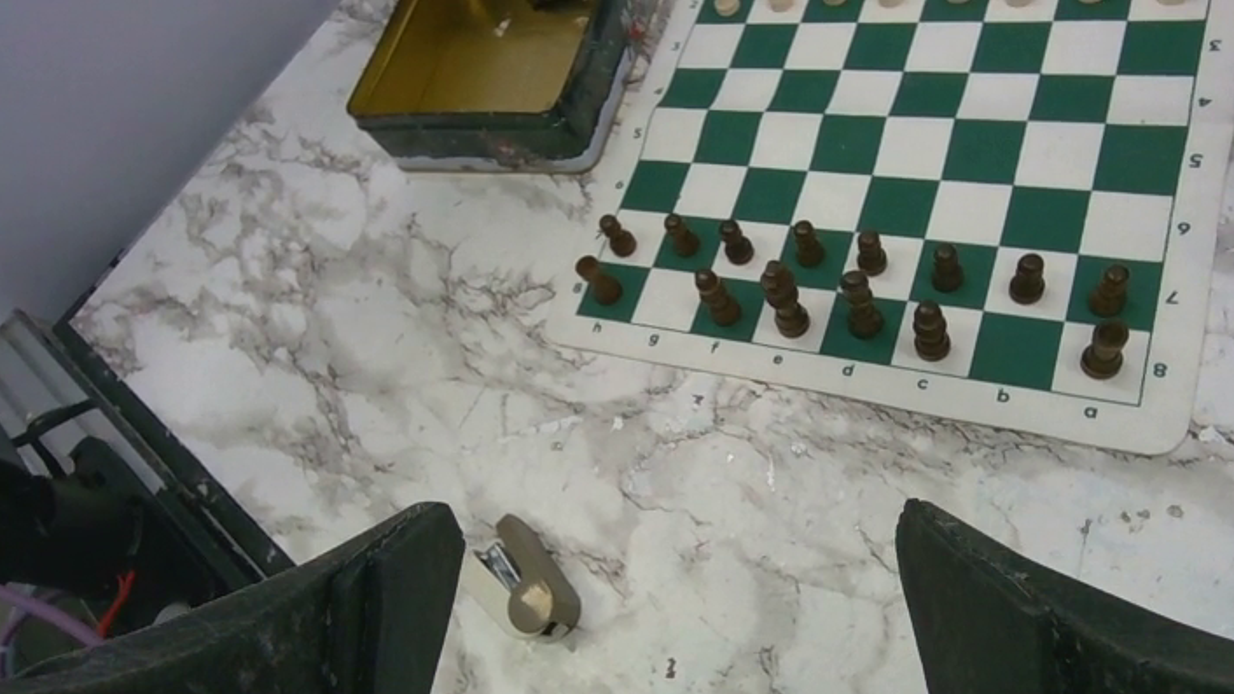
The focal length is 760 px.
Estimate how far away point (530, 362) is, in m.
0.448
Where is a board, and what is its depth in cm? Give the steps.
Location: (998, 128)
Edge pixels: (610, 141), (1216, 228)
Apparent span = √((1216 − 610)² + (228 − 141)²) = 612 px
Physical span ≈ 34.0 cm
Distance = focal length × physical span ÷ apparent span = 760 × 34.0 ÷ 612 = 42.2 cm
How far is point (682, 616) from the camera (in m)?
0.366
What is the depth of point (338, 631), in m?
0.100
